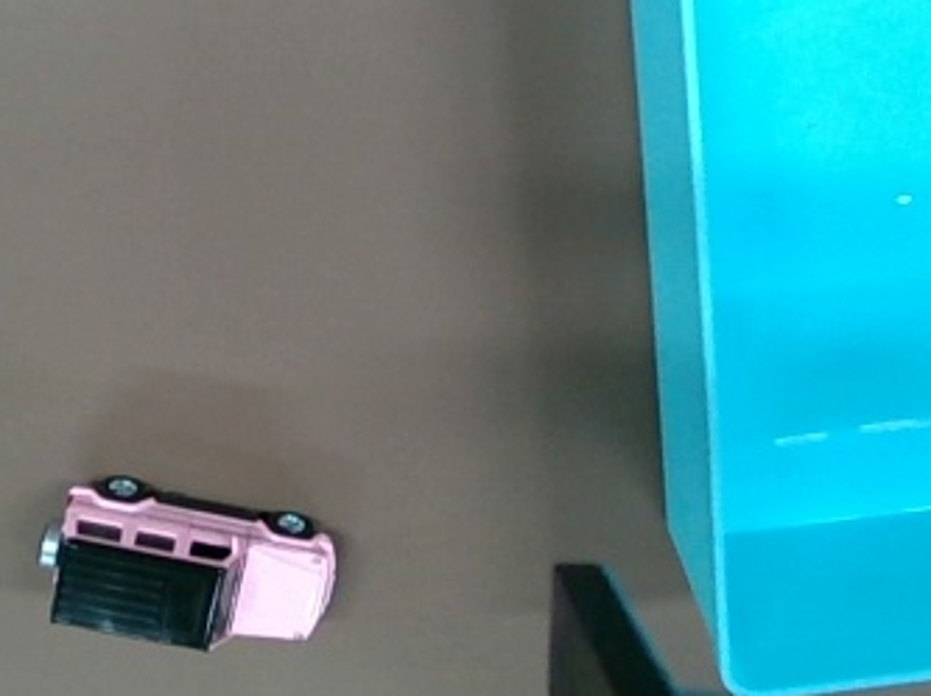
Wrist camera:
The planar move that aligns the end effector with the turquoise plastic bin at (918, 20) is 27 cm right and 10 cm up.
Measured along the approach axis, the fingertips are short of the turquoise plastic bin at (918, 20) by 30 cm.
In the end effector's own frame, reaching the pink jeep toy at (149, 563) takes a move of 6 cm left, 13 cm down and 29 cm forward.
